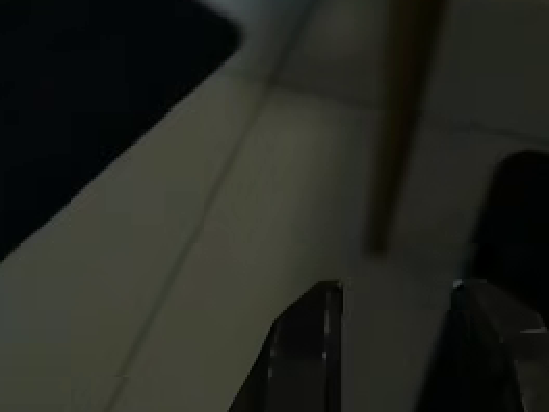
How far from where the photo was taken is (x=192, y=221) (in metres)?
0.98

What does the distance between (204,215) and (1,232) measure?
0.24 m

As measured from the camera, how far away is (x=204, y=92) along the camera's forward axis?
1078mm

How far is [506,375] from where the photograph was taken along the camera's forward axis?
8.5 centimetres

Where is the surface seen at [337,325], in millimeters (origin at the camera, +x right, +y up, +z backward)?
(7, -14, -97)

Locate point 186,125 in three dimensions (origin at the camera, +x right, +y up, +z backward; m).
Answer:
(-0.109, 0.098, -1.058)

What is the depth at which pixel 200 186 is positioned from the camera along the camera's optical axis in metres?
1.01

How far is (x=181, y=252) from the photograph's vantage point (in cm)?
96.6

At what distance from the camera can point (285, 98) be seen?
3.417 ft

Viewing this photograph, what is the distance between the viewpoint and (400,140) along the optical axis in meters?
0.74

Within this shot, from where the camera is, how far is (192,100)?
1075 mm

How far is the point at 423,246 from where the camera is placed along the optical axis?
2.954 feet

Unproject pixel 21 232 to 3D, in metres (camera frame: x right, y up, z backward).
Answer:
(-0.289, -0.031, -0.986)

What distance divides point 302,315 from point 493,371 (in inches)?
0.89

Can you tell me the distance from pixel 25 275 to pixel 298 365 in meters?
0.96
